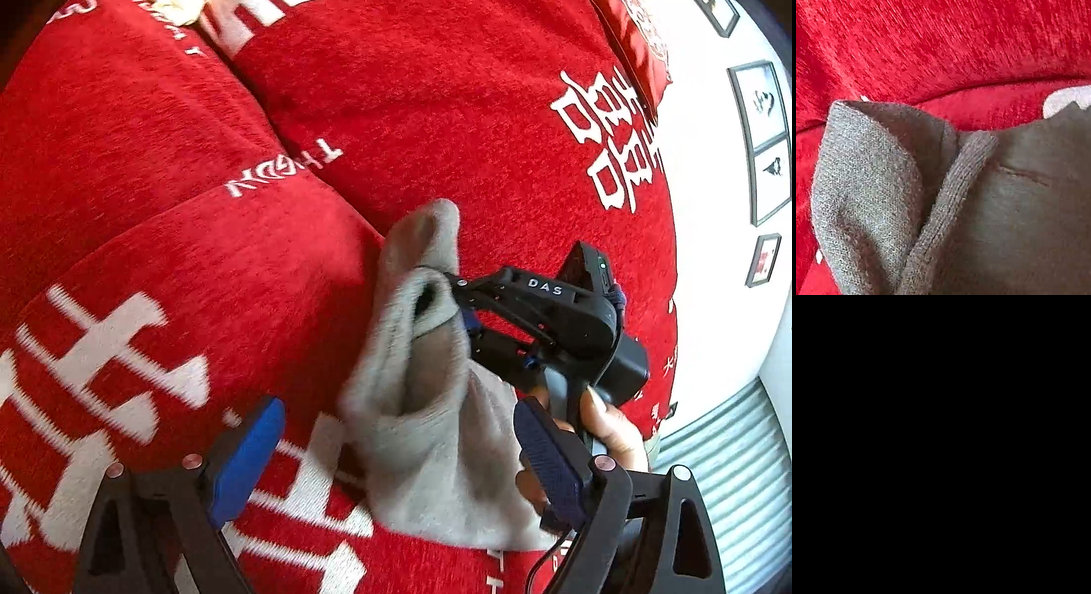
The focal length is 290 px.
Comparing the spot at (806, 179) with the spot at (1052, 293), the nearer to the camera is the spot at (1052, 293).
Comparing the sock at (1082, 254) with the spot at (1078, 78), the nearer to the camera is the sock at (1082, 254).
Comparing the spot at (1088, 16) with the spot at (1041, 105), the nearer to the camera is the spot at (1088, 16).
distance from the spot at (1052, 293) to the sock at (1082, 254) is roughly 0.024 metres
The estimated depth of the spot at (996, 66) from the camera is 0.191 metres.
The distance from the camera to the spot at (993, 65) comes out to 0.190 metres.
The distance of the spot at (996, 66) from the spot at (1041, 105) is about 0.040 metres.
